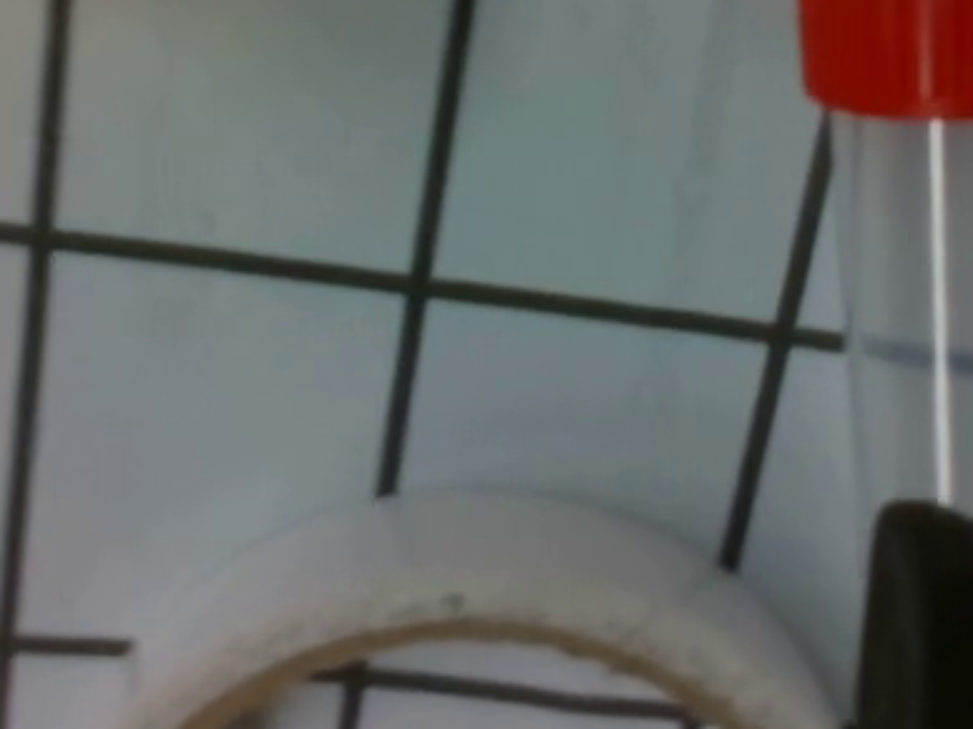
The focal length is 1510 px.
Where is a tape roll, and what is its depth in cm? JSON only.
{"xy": [421, 566], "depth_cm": 17.1}
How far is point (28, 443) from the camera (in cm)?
18.8
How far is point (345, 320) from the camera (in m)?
0.185
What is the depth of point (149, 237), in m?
0.180
